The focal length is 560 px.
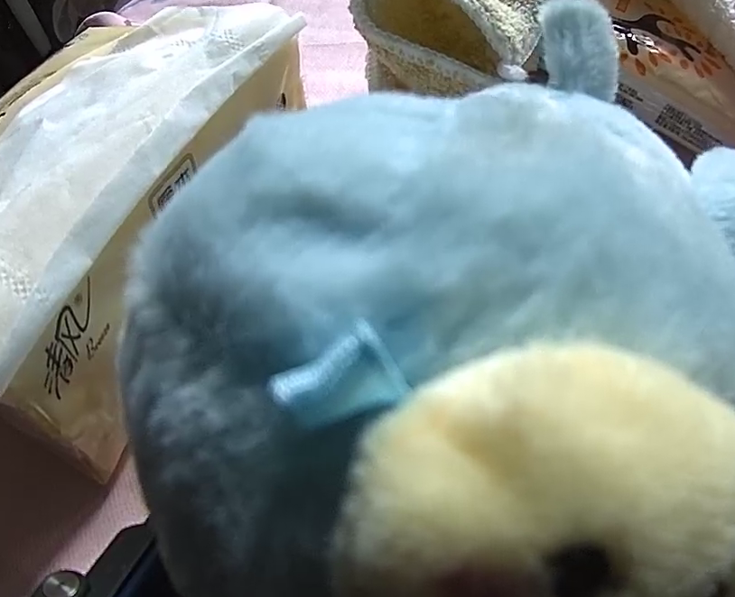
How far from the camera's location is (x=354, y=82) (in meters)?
0.202

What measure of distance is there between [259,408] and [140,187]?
6.7cm

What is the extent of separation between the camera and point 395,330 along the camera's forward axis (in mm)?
52

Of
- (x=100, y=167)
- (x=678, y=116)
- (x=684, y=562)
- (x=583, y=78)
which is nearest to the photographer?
(x=684, y=562)

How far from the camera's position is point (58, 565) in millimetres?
100

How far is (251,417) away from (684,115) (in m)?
0.160

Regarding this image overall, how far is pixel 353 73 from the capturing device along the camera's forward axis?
20.6cm

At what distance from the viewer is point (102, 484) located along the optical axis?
0.113 metres

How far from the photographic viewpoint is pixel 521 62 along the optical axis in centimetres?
13.0

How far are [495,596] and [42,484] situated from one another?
117mm

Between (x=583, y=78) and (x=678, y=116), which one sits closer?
(x=583, y=78)

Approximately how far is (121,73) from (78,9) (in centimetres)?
53.1

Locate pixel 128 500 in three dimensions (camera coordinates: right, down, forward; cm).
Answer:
(-5.5, 4.4, 11.0)

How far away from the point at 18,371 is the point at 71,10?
593 millimetres

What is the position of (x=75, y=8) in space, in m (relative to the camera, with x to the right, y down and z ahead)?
(-0.341, -0.315, 0.494)

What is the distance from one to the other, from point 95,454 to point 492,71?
13.0cm

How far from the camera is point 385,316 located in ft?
0.171

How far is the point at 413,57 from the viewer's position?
0.127 m

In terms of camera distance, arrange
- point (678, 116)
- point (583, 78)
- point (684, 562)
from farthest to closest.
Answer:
point (678, 116)
point (583, 78)
point (684, 562)

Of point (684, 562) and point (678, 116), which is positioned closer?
point (684, 562)

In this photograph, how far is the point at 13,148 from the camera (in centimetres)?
11.0

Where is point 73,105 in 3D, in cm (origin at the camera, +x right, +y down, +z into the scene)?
(-7.4, -4.6, 11.7)

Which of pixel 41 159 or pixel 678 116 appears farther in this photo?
pixel 678 116
